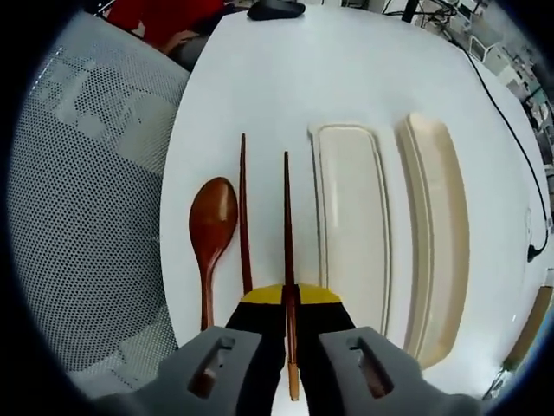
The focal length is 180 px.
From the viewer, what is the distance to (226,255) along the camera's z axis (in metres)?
0.133

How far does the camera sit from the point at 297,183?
13.8cm

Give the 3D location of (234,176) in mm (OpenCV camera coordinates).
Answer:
(-42, -22, 143)

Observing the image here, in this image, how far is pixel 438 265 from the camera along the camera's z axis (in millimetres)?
107

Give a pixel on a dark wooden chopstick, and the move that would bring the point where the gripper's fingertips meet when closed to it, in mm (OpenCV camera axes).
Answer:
(288,225), offset (-10, -39, 5)

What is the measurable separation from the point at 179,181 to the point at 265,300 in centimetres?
12.7

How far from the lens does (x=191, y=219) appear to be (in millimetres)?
129

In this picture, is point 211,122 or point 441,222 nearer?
point 441,222

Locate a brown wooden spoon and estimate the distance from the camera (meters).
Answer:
[210,238], 0.125 meters

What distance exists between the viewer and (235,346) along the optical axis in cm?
5.2

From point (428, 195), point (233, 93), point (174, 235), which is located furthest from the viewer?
point (233, 93)

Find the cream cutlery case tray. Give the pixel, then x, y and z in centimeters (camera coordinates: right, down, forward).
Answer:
[351, 225], at (4.8, 1.7, 12.9)

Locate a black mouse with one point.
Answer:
[275, 9]

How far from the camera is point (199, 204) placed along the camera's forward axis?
13.0 cm

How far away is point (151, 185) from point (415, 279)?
268mm

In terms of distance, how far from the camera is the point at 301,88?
154mm

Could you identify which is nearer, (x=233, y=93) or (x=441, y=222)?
(x=441, y=222)

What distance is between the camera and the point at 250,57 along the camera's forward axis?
6.72 inches

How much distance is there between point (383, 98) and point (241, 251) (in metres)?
0.197

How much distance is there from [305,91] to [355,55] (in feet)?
0.332

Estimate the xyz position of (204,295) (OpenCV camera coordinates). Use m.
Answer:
(-0.066, 0.075, 0.124)
